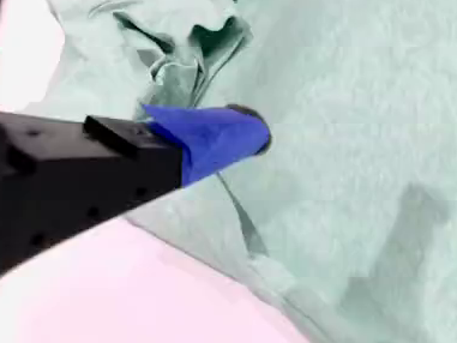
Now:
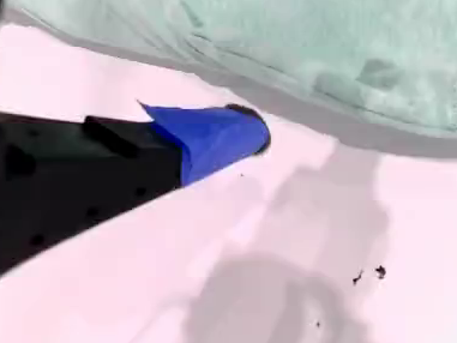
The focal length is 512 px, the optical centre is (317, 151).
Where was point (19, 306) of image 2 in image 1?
out of view
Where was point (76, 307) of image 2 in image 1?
out of view
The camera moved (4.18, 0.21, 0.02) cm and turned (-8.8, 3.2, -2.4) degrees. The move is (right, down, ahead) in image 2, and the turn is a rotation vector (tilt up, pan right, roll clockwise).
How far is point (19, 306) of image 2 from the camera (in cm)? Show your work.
Same point in image 1: out of view, so can't triangulate
Depth by eye ≈ 21.2 cm
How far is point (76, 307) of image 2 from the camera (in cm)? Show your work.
Same point in image 1: out of view, so can't triangulate
Depth by eye ≈ 19.5 cm
